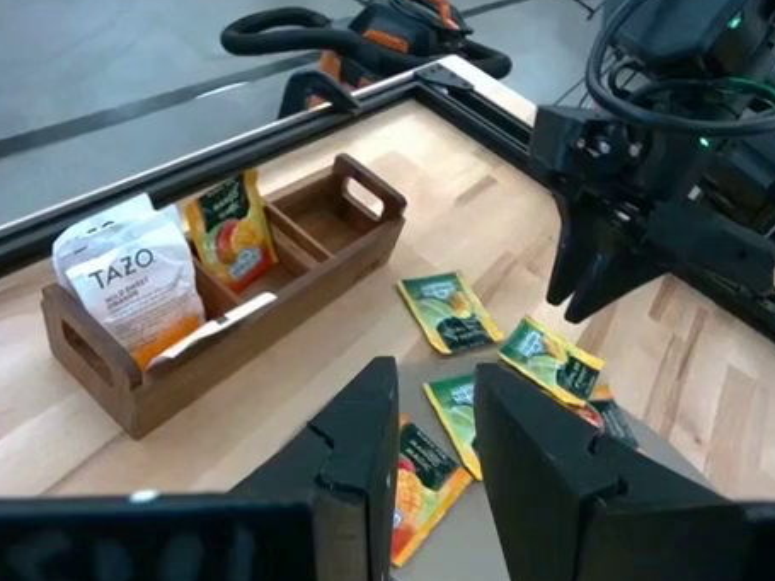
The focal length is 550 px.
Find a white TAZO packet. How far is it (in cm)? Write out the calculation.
Pixel: (121, 254)
Edge pixels: (88, 312), (184, 238)
Span in pixels = sqrt((184 - 88)**2 + (312 - 238)**2) = 121 px
Physical span ~ 6.3 cm
Depth = focal length * physical span / span in pixels = 550 * 6.3 / 121 = 28.6 cm
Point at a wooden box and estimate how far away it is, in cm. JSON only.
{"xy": [322, 259], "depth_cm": 38.5}
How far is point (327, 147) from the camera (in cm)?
54.8
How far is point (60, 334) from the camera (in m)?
0.294
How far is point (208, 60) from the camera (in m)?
2.235
